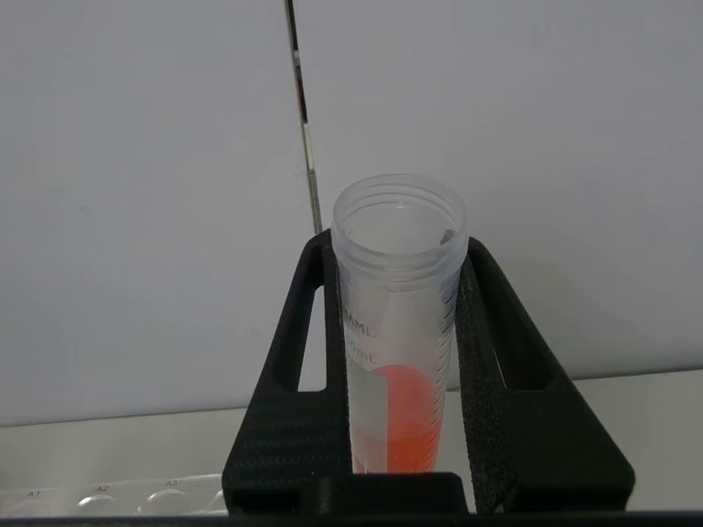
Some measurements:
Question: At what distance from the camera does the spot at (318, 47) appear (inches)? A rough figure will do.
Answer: 9in from the camera.

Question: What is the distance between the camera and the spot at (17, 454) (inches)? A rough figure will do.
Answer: It's 15in away.

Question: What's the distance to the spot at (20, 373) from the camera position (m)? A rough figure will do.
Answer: It's 0.36m away.

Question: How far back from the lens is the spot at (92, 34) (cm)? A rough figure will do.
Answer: About 22cm.

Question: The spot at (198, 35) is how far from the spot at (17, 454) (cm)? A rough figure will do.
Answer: I'd say 35cm.

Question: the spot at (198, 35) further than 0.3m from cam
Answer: No

